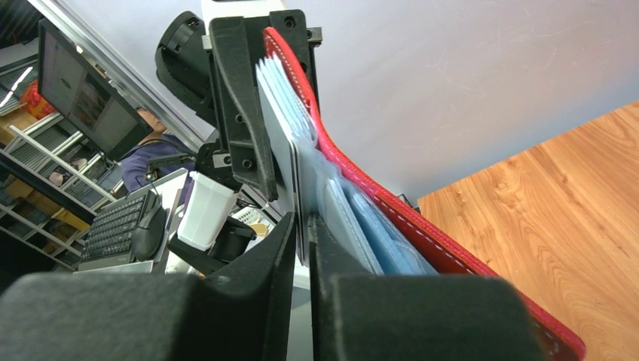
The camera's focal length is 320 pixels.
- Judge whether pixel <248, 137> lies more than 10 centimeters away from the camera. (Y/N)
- Y.
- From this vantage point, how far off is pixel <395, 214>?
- 12 centimeters.
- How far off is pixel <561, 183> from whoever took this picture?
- 56 centimeters.
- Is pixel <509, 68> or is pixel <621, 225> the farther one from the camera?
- Pixel <509, 68>.
